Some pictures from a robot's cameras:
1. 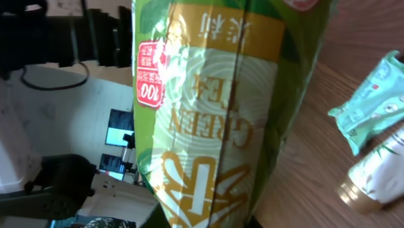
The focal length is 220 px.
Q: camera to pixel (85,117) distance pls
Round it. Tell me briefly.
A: 282 centimeters or so.
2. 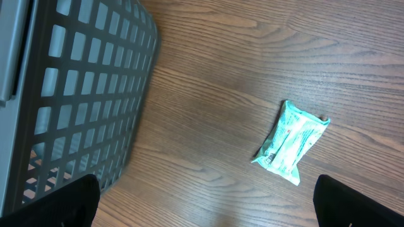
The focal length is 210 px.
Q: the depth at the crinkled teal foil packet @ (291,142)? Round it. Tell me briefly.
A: Estimated at 34 centimeters.
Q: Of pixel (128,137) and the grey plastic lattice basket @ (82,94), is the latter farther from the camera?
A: no
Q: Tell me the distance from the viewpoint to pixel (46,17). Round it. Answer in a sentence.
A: It's roughly 15 centimeters from the lens.
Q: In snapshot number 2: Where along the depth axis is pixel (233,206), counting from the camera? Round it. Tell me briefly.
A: 40 centimeters.
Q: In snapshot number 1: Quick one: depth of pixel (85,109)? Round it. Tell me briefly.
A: 279 centimeters or so.
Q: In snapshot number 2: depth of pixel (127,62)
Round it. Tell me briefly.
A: 30 centimeters or so.
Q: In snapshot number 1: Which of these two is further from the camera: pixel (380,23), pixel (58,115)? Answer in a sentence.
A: That would be pixel (58,115).
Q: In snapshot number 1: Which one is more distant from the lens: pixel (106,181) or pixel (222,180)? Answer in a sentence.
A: My answer is pixel (106,181).
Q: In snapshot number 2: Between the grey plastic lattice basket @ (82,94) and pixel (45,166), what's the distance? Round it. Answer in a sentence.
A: I'd say 8 centimeters.
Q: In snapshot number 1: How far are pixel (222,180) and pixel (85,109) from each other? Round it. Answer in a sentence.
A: My estimate is 309 centimeters.
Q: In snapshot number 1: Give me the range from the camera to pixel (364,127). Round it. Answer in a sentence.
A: It's 29 centimeters away.
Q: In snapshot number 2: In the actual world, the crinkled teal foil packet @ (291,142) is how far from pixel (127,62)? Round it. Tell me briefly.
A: About 29 centimeters.
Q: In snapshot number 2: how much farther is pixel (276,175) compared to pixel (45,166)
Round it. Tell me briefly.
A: 17 centimeters, approximately.
